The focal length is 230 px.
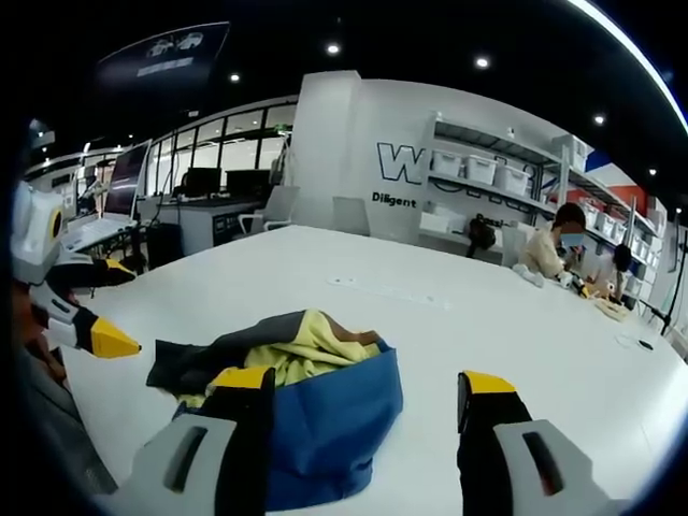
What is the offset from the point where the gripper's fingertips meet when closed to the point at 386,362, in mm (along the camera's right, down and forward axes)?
(24, 61, 137)

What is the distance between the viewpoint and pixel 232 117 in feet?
10.397

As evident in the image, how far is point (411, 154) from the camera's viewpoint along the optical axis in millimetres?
2392

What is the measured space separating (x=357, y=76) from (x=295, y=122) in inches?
39.75

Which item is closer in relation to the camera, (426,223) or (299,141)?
(426,223)

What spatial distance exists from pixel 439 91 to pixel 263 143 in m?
2.863

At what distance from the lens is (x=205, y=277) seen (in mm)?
463

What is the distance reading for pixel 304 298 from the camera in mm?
456

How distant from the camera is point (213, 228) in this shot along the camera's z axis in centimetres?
183.1

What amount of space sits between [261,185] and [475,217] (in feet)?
8.526

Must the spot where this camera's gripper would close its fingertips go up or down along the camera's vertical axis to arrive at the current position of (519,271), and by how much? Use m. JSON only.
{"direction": "up", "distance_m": 0.045}

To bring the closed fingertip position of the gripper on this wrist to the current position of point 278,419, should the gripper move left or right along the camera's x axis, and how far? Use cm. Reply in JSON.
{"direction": "left", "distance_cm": 8.0}

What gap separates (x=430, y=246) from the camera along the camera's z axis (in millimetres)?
2441

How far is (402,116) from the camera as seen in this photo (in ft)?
7.414

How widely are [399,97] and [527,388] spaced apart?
9.941 ft

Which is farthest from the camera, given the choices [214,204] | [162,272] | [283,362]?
[214,204]

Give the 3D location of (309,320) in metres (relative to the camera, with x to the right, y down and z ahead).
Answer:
(-0.053, 0.057, 0.241)

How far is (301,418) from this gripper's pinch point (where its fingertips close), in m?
0.104

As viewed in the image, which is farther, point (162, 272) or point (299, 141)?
point (299, 141)

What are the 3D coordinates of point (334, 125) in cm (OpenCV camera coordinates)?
(-27.6, -173.5, 232.9)

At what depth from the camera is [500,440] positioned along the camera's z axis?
46 millimetres

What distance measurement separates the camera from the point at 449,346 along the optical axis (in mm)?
355

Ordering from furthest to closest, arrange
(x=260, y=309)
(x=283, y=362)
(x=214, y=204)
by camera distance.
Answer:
(x=214, y=204) > (x=260, y=309) > (x=283, y=362)

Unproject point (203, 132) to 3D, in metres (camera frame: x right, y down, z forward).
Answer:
(-3.321, -2.947, 3.379)

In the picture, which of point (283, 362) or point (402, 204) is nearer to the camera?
point (283, 362)

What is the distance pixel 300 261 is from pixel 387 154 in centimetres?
231.3

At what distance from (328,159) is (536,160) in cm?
253.5
